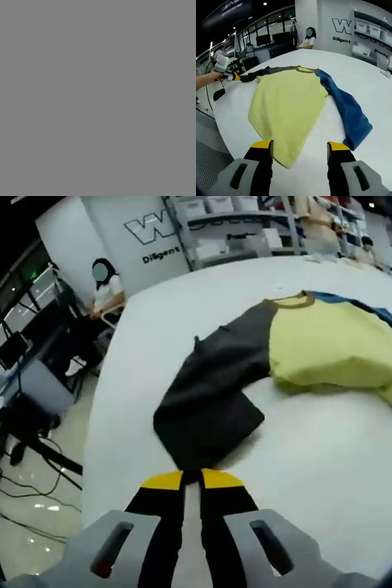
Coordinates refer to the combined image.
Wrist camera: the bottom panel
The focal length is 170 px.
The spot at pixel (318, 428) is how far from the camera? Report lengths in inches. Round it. approx. 5 in
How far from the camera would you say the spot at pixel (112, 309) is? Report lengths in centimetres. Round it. approx. 142 cm
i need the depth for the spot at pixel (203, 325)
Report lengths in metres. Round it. approx. 0.32 m
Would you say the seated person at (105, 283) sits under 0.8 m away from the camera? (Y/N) N
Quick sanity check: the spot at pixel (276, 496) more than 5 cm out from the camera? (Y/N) Y
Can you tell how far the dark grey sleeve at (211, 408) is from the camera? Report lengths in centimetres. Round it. approx. 19 cm
